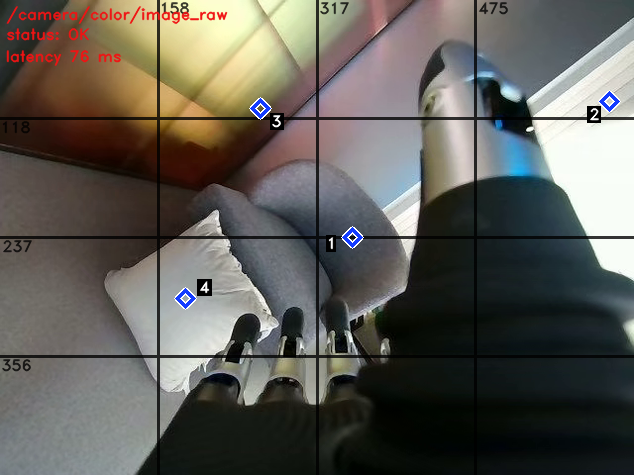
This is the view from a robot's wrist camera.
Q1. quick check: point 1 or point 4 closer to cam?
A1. point 4

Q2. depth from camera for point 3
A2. roughly 156 cm

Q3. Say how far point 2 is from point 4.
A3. roughly 282 cm

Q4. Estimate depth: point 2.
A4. roughly 202 cm

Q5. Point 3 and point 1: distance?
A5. roughly 81 cm

